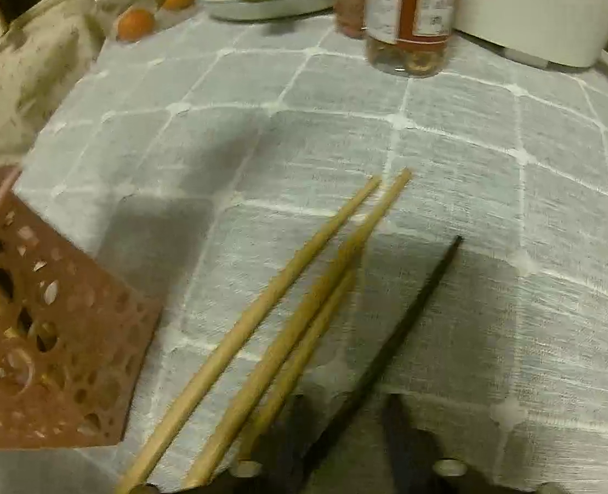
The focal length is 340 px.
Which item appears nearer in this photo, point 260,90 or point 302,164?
point 302,164

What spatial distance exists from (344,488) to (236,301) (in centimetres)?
8.6

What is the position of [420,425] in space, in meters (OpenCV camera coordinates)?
(0.043, 0.066, 0.107)

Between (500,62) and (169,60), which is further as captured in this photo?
(169,60)

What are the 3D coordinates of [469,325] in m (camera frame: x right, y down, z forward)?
(0.067, 0.030, 0.122)

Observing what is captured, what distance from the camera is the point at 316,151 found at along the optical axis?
0.172 metres

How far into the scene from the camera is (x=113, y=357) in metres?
0.112

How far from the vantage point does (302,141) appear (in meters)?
0.177

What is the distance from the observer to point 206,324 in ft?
0.446

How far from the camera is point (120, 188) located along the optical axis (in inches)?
7.12

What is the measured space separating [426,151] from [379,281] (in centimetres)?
7.9

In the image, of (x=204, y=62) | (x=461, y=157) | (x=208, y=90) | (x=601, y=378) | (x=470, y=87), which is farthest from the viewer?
(x=204, y=62)

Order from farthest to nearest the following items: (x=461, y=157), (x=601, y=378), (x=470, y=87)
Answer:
1. (x=470, y=87)
2. (x=461, y=157)
3. (x=601, y=378)

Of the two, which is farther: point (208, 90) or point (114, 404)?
point (208, 90)

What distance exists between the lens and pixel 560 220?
140 millimetres

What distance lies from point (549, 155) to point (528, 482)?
7.02 inches

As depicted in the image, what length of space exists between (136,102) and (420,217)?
0.727 ft

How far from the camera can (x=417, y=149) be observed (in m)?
0.167

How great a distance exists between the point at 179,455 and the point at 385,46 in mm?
247

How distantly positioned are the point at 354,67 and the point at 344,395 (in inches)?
7.93

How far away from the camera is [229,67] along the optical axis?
0.223 meters

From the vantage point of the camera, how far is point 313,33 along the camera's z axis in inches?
9.28

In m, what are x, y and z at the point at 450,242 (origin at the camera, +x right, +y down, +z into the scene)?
(0.064, -0.004, 0.141)
